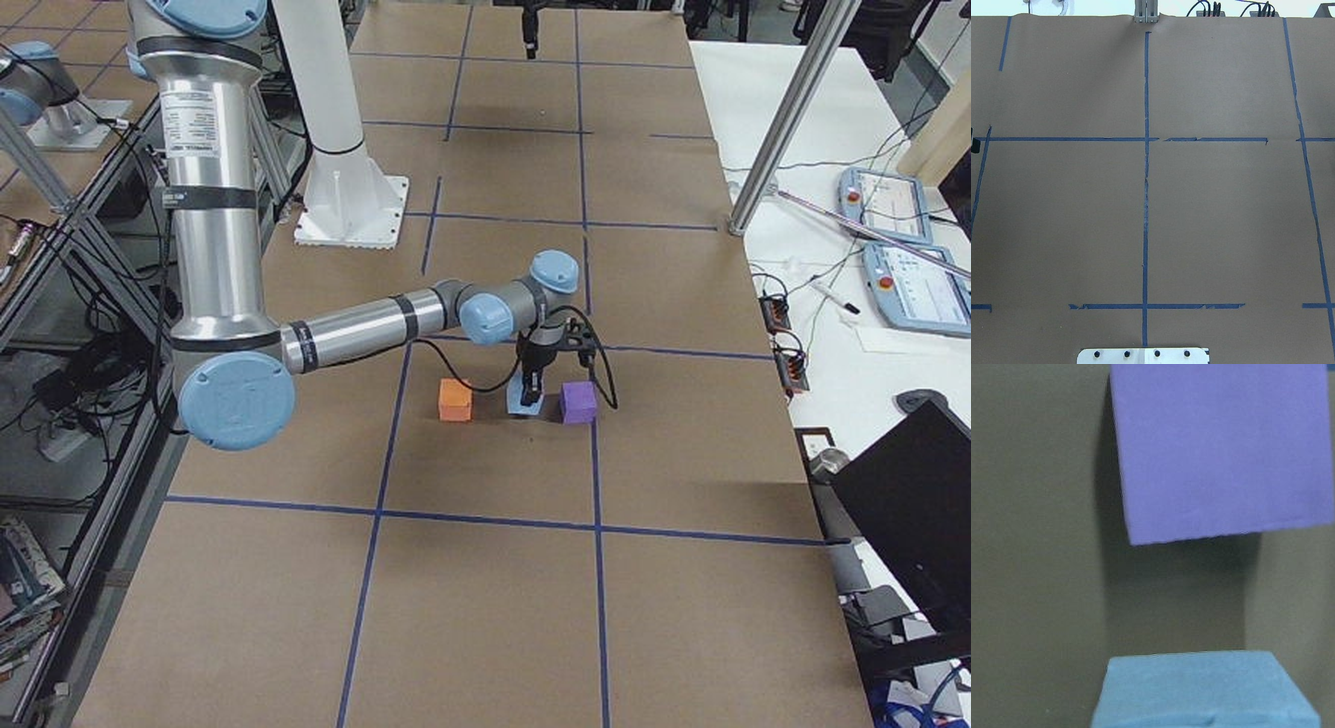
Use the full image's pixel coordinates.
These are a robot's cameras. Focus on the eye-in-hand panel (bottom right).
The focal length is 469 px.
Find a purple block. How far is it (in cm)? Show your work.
Pixel: (1221, 430)
Opposite edges: (1116, 436), (1328, 419)
Size in pixels = sqrt((1328 - 1116)^2 + (436 - 419)^2) = 213 px
Real size ≈ 6.0 cm
Distance from the camera = focal length * real size / size in pixels = 469 * 6.0 / 213 = 13.2 cm
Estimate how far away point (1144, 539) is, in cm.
13.0
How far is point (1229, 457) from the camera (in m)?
0.129
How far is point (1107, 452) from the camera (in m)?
0.183
